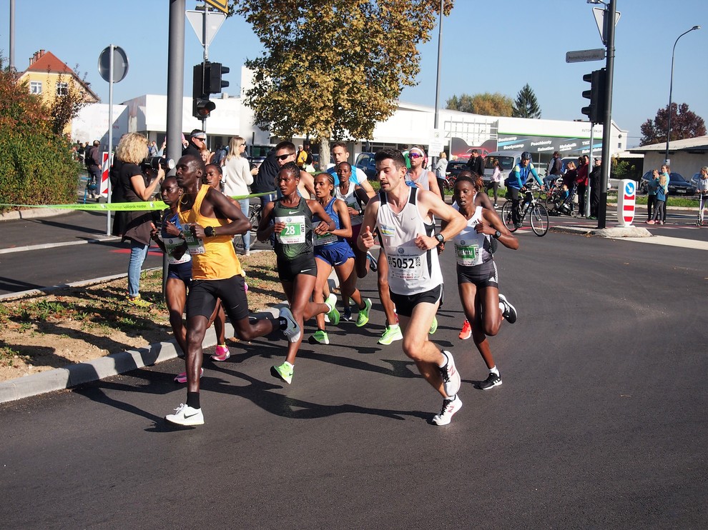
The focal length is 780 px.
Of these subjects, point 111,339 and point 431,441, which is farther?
point 111,339

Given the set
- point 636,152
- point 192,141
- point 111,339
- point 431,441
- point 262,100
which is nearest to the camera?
point 431,441

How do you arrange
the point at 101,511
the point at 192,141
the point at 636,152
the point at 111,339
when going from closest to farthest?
the point at 101,511
the point at 111,339
the point at 192,141
the point at 636,152

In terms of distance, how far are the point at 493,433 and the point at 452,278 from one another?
23.6 feet

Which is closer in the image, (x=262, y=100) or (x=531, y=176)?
(x=531, y=176)

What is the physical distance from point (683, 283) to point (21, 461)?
411 inches

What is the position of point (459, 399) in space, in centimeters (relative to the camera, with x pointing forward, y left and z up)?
(604, -81, -104)

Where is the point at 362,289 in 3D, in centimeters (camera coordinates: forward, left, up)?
(1162, -13, -37)

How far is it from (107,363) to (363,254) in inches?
141

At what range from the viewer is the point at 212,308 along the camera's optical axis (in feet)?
19.8

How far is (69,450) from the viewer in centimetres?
511

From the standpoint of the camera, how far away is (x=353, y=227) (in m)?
9.30

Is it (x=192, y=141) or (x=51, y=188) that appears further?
(x=51, y=188)

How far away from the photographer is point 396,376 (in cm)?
711

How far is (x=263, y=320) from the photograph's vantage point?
22.1ft

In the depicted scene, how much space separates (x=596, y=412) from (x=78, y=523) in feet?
12.6

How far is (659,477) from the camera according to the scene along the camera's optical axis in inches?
185

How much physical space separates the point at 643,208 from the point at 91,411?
2982cm

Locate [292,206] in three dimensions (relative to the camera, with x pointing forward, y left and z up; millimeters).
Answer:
(7148, 565, 533)

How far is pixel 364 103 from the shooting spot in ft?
110

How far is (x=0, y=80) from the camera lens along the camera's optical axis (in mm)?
20266

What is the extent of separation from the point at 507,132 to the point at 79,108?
43.5m

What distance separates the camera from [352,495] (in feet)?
14.4
